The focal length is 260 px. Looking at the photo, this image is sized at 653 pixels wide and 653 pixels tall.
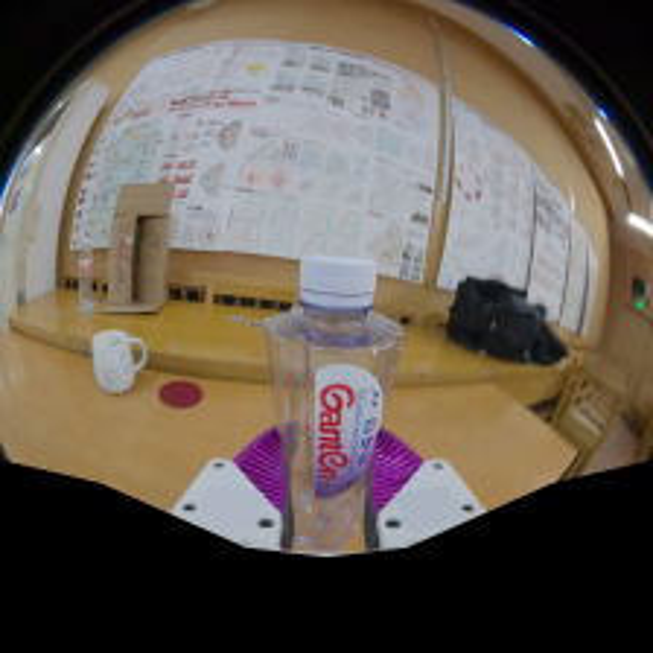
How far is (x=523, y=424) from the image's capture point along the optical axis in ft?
1.53

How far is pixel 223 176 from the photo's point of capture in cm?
76.4

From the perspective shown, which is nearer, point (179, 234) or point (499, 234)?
point (179, 234)

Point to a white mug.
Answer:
[115,360]

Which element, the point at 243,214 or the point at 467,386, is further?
the point at 243,214

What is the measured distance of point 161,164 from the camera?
67.8cm

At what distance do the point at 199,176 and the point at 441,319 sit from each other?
1.23 m

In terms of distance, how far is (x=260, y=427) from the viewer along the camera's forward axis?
38.3cm

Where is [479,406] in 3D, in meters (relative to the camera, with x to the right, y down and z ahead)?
(0.395, 0.210, 0.550)

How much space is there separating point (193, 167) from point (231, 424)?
0.90 meters

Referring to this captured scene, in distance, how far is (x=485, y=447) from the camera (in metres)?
0.39

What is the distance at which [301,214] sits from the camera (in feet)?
2.88

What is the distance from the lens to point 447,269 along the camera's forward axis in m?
1.09

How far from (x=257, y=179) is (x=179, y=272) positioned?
0.46m

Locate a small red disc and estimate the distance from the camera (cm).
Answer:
(182, 392), 41.3 cm

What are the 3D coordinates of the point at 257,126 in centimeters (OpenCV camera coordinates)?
(-26.6, -76.8, 72.8)

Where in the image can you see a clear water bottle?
(333,409)

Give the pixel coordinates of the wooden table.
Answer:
(88,424)

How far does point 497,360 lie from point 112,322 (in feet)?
4.22

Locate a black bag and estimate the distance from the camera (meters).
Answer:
[508, 322], 0.767 meters

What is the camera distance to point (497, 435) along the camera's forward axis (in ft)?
1.40

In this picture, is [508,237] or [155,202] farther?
[508,237]

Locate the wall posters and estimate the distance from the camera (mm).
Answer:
(278, 132), 756 mm
